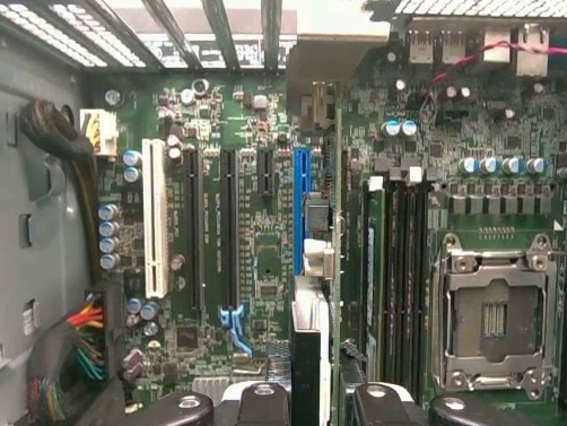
distance between the processor socket seen at (493, 320) and the motherboard seen at (259, 269): 14.3 centimeters
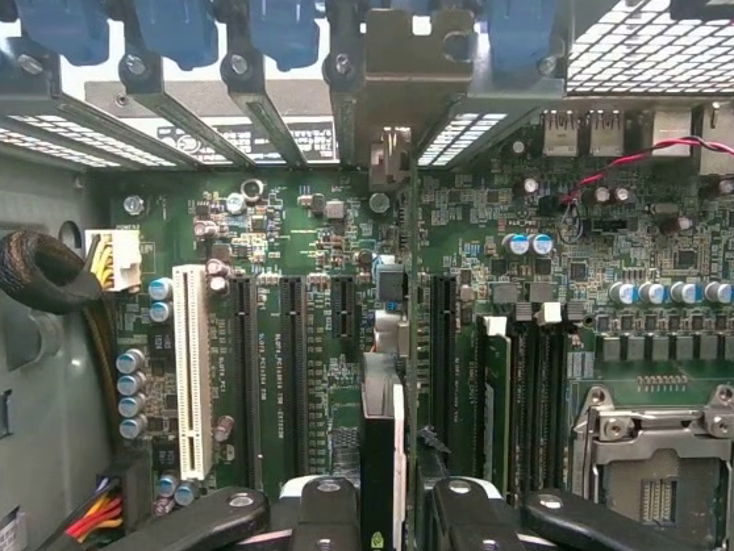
distance between the bare processor socket seen at (651, 463) and the green motherboard seen at (336, 305): 15.2 centimeters
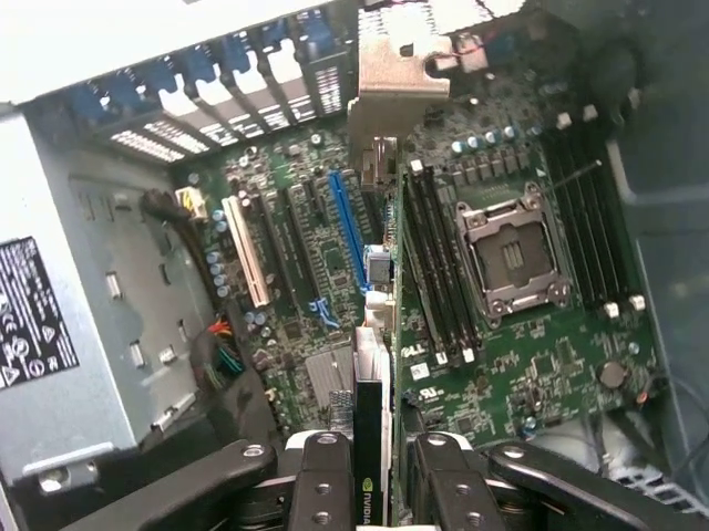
distance between point (253, 75) and the gpu seen at (372, 426): 19.1 centimeters
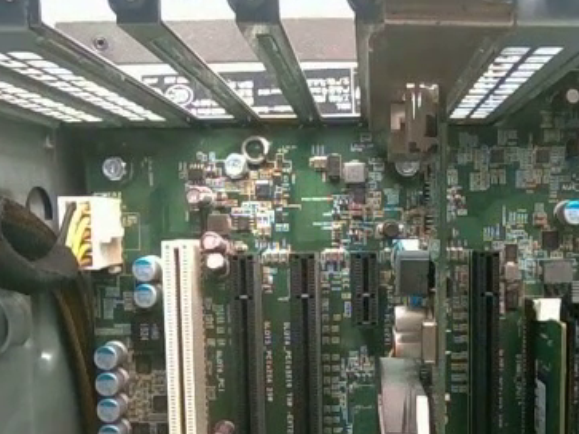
distance between the motherboard seen at (346, 205) and point (450, 299): 4.8 centimeters
